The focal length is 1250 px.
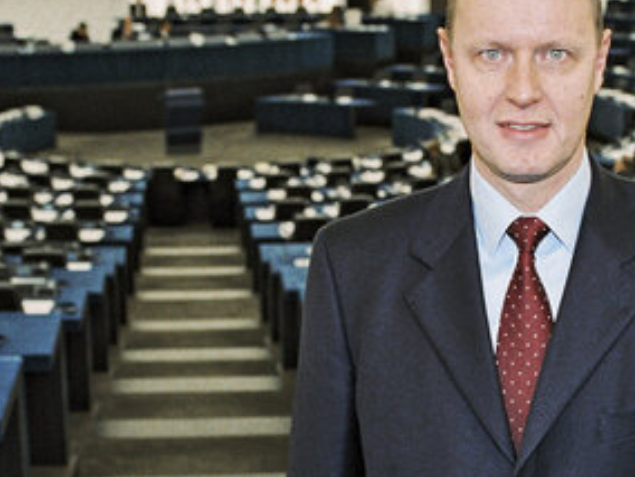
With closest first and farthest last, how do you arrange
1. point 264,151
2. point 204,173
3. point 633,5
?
point 204,173 → point 264,151 → point 633,5

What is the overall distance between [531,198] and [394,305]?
26cm

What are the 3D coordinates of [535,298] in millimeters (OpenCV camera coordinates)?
(320, 89, 1830)

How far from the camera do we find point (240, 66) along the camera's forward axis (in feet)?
79.9

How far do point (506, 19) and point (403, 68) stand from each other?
2366 centimetres

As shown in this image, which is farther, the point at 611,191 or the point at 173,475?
the point at 173,475

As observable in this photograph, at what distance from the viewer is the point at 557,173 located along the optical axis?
184 centimetres

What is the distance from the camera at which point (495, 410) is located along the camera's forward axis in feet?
5.70

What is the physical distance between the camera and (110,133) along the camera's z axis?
23856 mm

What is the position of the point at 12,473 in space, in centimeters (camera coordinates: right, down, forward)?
(-126, 97, 516)

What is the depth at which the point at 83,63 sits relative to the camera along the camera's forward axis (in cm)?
2327

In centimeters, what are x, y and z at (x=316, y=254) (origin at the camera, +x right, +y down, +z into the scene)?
(0, 2, 193)

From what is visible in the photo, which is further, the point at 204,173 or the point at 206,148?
the point at 206,148

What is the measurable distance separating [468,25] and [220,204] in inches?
649

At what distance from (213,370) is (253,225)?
298 cm

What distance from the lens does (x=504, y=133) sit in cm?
177

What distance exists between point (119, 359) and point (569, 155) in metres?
8.87

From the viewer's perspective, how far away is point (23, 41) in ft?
83.2

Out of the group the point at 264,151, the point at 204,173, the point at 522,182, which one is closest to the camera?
the point at 522,182

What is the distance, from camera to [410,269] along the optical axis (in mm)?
1850

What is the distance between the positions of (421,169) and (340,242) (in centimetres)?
1401

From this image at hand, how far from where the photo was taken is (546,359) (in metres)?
1.75
